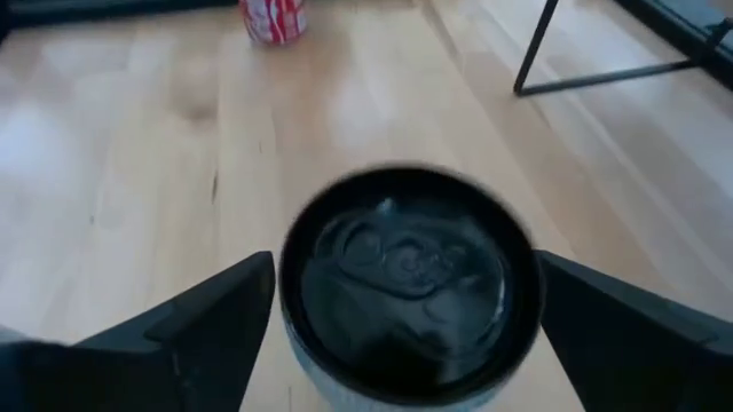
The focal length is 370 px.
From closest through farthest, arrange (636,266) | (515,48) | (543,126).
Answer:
(636,266) → (543,126) → (515,48)

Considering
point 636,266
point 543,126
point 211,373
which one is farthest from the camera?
point 543,126

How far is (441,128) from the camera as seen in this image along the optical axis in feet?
1.078

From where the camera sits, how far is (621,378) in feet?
0.243

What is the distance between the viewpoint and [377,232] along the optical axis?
119 millimetres

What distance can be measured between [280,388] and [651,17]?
536 mm

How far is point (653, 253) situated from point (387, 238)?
233 mm

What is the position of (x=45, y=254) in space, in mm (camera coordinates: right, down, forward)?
(-226, 33, 258)

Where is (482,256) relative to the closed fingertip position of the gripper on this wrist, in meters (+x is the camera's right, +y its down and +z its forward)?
(0.025, -0.003, 0.006)

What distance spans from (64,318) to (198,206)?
0.349 ft

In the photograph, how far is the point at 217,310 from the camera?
72 millimetres

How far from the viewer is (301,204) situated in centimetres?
28.2

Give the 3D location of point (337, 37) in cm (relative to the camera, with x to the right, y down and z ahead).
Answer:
(-3.5, -19.3, 42.1)

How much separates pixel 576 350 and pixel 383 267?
0.180 feet

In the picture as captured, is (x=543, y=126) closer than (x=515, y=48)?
Yes

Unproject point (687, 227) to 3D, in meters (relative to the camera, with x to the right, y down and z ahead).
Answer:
(0.229, 0.014, 0.264)

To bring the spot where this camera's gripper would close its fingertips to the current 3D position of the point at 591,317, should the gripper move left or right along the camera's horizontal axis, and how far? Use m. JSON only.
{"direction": "right", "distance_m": 0.039}

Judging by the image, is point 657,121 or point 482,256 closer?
point 482,256

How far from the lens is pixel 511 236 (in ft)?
0.372

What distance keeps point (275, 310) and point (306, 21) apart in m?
0.358

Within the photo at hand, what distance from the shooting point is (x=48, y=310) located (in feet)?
0.767

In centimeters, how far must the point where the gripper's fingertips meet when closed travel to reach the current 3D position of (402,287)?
0.7

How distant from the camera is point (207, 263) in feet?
0.828

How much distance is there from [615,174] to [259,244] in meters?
0.280

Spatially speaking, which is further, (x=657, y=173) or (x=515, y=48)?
(x=515, y=48)

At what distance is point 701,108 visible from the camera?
1.116 feet

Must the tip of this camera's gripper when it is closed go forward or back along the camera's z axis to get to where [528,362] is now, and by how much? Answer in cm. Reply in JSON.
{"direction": "forward", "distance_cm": 10.2}
